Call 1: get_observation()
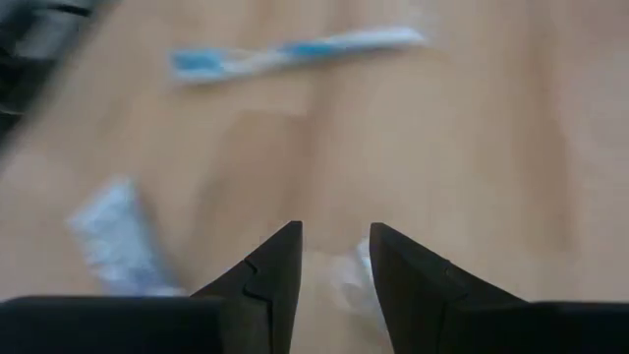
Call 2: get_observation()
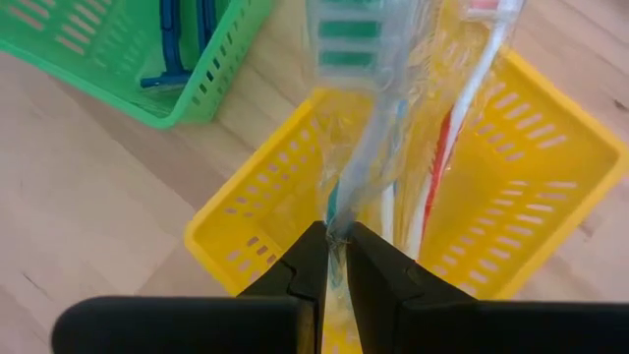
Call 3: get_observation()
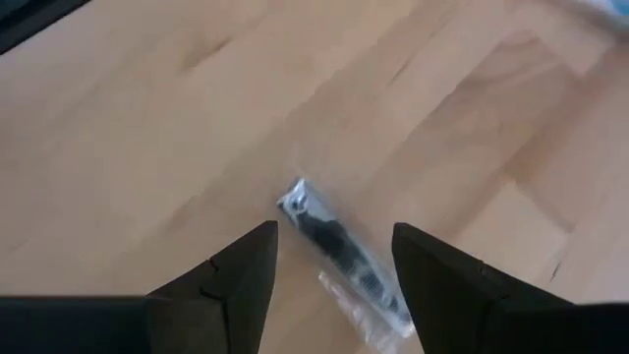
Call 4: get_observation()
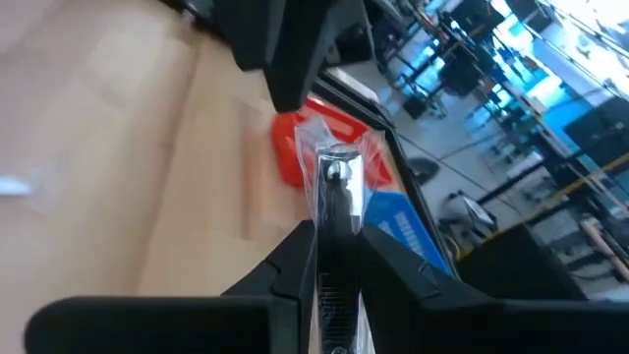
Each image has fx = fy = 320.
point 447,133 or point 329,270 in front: point 329,270
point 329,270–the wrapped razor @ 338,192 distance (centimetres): 2.4
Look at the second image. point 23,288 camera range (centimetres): 19.2
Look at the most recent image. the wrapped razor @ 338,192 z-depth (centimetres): 9.7
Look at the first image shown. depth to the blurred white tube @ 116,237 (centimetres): 15.3
